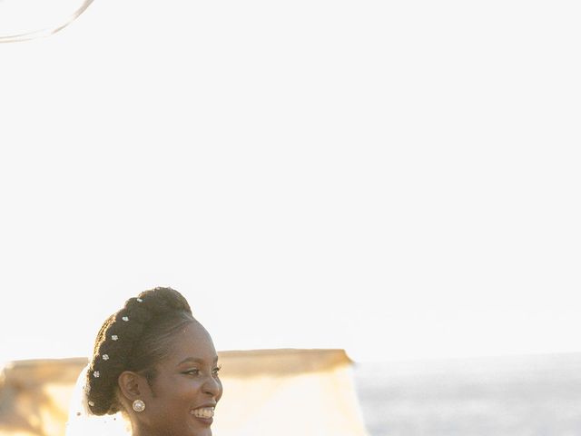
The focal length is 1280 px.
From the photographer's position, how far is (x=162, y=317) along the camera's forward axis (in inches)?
168

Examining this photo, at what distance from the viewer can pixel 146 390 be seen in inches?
165

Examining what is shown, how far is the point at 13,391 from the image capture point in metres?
6.23

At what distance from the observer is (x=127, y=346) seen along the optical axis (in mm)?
4223

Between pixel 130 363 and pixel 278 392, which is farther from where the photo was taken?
pixel 278 392

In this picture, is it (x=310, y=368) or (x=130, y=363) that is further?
(x=310, y=368)

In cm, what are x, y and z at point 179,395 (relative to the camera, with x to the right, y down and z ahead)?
(-36, 57, 414)

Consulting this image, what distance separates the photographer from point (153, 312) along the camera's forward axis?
14.0 feet

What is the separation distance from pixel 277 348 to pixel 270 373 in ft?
0.43

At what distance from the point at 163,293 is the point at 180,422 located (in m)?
0.46

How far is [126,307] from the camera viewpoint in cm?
427

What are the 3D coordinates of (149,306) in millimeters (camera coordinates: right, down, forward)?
(-474, 297, 4289)

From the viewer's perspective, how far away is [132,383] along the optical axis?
4.22 m

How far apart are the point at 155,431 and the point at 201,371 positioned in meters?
0.24

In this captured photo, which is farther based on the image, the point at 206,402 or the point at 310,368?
the point at 310,368

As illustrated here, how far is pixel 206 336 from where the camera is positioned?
4.27m

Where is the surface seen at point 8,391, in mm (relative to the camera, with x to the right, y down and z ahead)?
(-1377, 845, 6246)

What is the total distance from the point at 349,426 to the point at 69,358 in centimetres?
143

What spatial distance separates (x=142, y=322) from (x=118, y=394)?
26cm

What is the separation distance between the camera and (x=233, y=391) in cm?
630

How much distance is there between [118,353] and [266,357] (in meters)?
2.25
